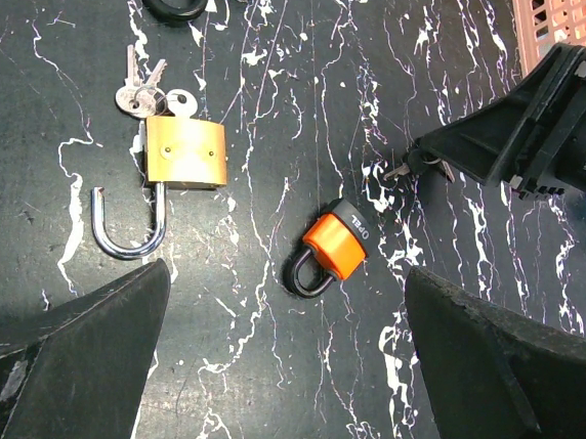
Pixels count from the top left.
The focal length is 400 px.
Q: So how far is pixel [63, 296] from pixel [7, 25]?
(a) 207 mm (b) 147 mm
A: b
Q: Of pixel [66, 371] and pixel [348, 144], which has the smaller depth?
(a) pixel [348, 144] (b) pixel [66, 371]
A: b
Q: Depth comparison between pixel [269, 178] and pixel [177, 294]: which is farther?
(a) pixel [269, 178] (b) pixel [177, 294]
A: a
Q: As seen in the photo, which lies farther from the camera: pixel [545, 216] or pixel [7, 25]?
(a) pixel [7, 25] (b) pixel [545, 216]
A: b
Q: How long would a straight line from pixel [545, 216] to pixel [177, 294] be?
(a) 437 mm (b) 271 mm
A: a
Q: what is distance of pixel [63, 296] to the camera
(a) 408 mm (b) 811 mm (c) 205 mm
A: c
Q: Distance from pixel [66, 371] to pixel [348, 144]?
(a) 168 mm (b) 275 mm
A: b
